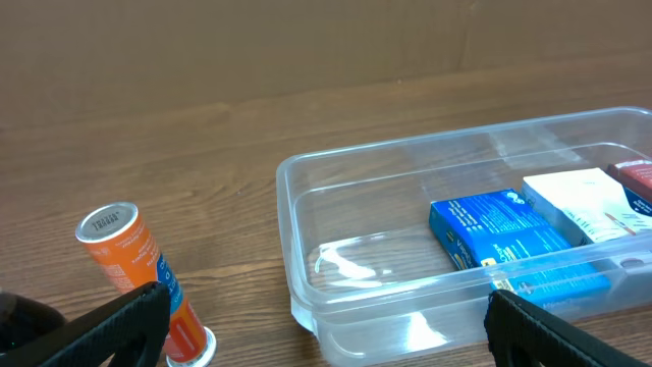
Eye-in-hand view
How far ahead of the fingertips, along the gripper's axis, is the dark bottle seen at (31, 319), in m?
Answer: 0.065
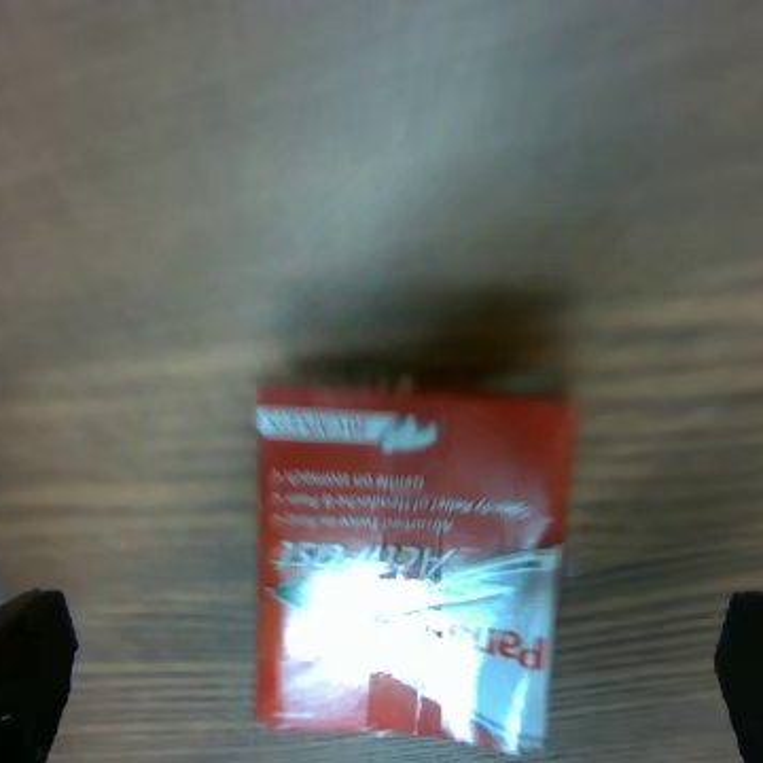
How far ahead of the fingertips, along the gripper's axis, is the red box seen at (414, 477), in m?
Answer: 0.058
